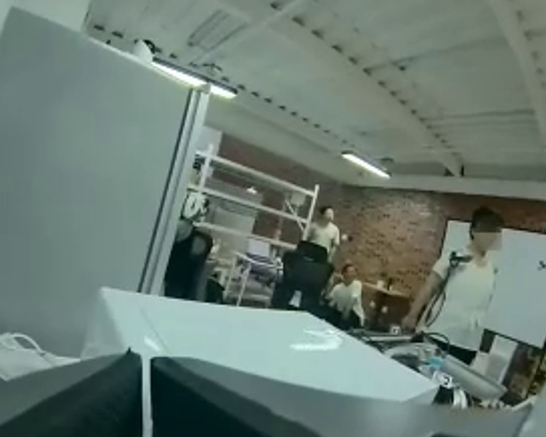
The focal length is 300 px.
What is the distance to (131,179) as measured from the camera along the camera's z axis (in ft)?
2.349

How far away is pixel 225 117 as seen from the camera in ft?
14.167

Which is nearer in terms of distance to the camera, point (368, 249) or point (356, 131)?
point (356, 131)

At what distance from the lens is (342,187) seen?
614.8 cm

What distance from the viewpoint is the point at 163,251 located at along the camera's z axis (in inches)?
32.28

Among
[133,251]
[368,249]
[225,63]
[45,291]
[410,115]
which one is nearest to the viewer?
[45,291]

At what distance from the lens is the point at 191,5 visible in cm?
252.3

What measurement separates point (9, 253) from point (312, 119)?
499.4 centimetres

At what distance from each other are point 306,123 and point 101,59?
467.1 centimetres

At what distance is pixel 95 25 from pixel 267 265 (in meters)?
3.954

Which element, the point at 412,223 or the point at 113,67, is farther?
the point at 412,223

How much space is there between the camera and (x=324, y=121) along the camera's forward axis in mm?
4997

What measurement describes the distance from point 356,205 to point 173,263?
15.304 ft

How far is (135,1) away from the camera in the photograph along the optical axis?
2424 millimetres

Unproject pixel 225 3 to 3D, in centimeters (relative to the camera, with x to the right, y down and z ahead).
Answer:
(-26.7, -184.4, 229.1)

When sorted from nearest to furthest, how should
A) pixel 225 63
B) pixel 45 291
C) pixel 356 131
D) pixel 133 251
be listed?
pixel 45 291
pixel 133 251
pixel 225 63
pixel 356 131

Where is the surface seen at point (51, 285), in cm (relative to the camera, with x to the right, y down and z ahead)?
(-52.8, 17.9, 59.8)

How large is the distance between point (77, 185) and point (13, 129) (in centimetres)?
20.6

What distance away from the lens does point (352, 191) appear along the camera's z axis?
6.122 m

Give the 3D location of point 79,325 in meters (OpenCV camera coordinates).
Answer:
(-0.493, 0.304, 0.671)

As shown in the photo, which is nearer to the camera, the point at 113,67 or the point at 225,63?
the point at 113,67

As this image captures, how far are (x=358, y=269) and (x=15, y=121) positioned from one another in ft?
19.755

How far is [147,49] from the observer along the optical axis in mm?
864
